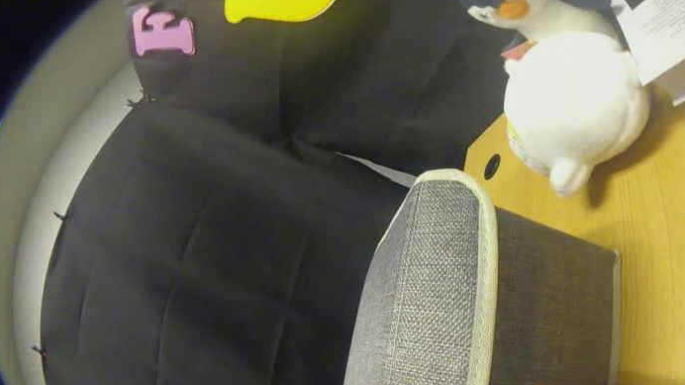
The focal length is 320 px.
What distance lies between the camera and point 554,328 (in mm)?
144

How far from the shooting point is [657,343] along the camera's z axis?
11.6 centimetres

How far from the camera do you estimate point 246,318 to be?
0.838 meters

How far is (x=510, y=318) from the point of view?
13.9cm

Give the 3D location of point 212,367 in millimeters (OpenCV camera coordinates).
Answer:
(-418, 512, 752)

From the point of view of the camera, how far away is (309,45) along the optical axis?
2.422ft

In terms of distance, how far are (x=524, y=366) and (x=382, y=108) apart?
0.814m

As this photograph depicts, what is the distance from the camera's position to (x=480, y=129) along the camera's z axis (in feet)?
2.454

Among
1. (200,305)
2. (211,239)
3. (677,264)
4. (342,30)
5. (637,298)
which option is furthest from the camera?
(211,239)

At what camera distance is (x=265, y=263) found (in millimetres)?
925

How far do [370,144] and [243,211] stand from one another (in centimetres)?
46.0

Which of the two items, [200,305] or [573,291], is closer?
[573,291]

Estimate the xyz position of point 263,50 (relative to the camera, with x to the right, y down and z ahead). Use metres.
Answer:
(-0.251, -0.457, 0.812)

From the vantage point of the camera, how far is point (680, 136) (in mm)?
161

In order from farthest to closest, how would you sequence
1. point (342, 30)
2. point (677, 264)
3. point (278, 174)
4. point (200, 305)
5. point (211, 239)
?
point (278, 174) > point (211, 239) > point (200, 305) > point (342, 30) > point (677, 264)

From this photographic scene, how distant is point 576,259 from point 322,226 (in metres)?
0.858

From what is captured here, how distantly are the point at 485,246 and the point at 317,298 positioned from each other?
0.834 m

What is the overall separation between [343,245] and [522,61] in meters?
0.795

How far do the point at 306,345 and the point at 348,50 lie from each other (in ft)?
2.857

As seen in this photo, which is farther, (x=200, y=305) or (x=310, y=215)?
(x=310, y=215)

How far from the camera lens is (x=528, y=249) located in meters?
0.164

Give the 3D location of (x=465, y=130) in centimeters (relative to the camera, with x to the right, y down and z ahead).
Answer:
(29.9, -19.4, 78.2)

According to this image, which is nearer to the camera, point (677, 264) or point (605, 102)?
point (677, 264)
